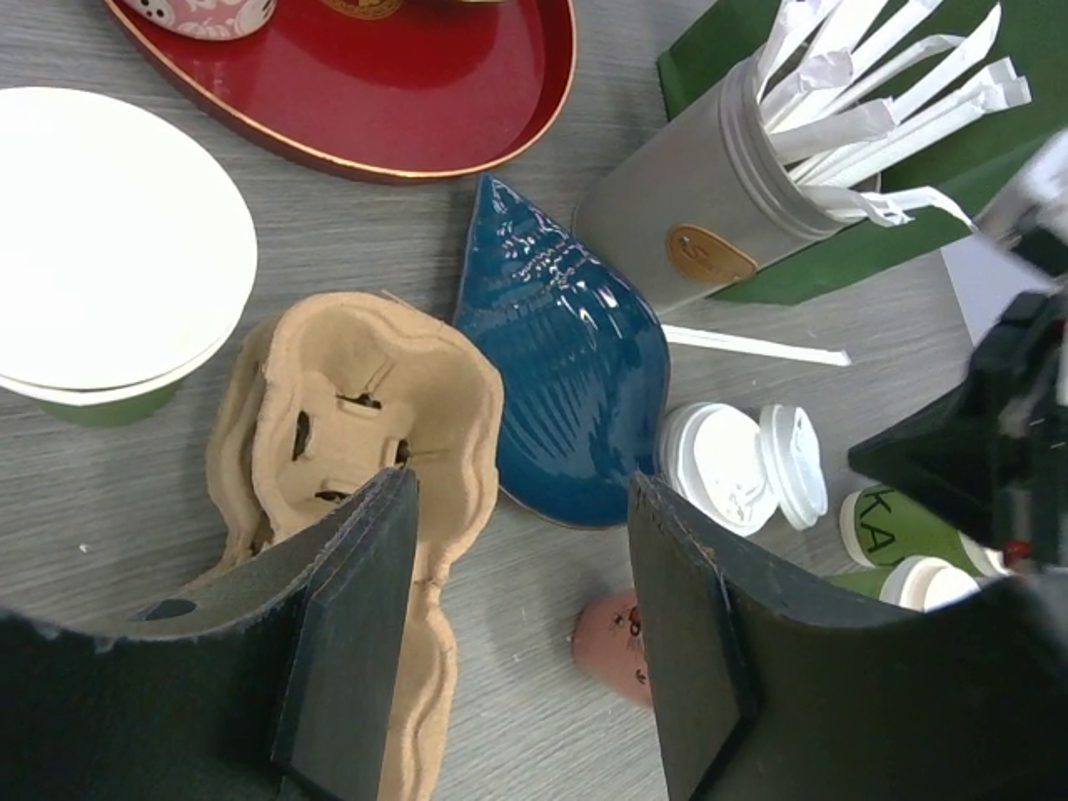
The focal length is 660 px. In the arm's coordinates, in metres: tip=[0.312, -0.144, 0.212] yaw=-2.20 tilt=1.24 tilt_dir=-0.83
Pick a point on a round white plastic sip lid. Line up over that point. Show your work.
Round white plastic sip lid: pixel (127, 241)
Spot straight below the gripper: (317, 553)
Offset right in the picture ≈ -0.089 m
Offset up in the picture ≈ 0.071 m
Picture right, in the arm's axes = (cos(yaw), sin(yaw)) = (cos(-2.20), sin(-2.20)) = (-0.589, -0.808)
Picture up, in the arm's axes = (-sin(yaw), cos(yaw)) = (0.808, -0.589)
Move = offset right × picture right + offset up × picture up = -0.089 × (-0.589, -0.808) + 0.071 × (0.808, -0.589) = (0.110, 0.030) m
New position = tip + move = (0.312, -0.144) + (0.110, 0.030) = (0.422, -0.114) m
Distance to move = √(0.110² + 0.030²) = 0.114 m
Lined up already (within 0.02 m)? 0.114 ≥ 0.02, so no
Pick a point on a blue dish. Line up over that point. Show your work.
Blue dish: pixel (576, 346)
Spot straight below the gripper: (317, 553)
Offset right in the picture ≈ 0.136 m
Offset up in the picture ≈ 0.126 m
Picture right, in the arm's axes = (cos(yaw), sin(yaw)) = (cos(-2.20), sin(-2.20)) = (-0.589, -0.808)
Picture up, in the arm's axes = (-sin(yaw), cos(yaw)) = (0.808, -0.589)
Move = offset right × picture right + offset up × picture up = 0.136 × (-0.589, -0.808) + 0.126 × (0.808, -0.589) = (0.022, -0.184) m
New position = tip + move = (0.312, -0.144) + (0.022, -0.184) = (0.334, -0.328) m
Distance to move = √(0.022² + (-0.184)²) = 0.185 m
Lined up already (within 0.02 m)? 0.185 ≥ 0.02, so no
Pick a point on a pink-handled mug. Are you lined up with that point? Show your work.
Pink-handled mug: pixel (217, 29)
Spot straight below the gripper: (317, 553)
Offset right in the picture ≈ -0.080 m
Offset up in the picture ≈ 0.249 m
Picture right, in the arm's axes = (cos(yaw), sin(yaw)) = (cos(-2.20), sin(-2.20)) = (-0.589, -0.808)
Picture up, in the arm's axes = (-sin(yaw), cos(yaw)) = (0.808, -0.589)
Move = offset right × picture right + offset up × picture up = -0.080 × (-0.589, -0.808) + 0.249 × (0.808, -0.589) = (0.248, -0.082) m
New position = tip + move = (0.312, -0.144) + (0.248, -0.082) = (0.560, -0.226) m
Distance to move = √(0.248² + (-0.082)²) = 0.261 m
Lined up (within 0.02 m)? 0.261 ≥ 0.02, so no
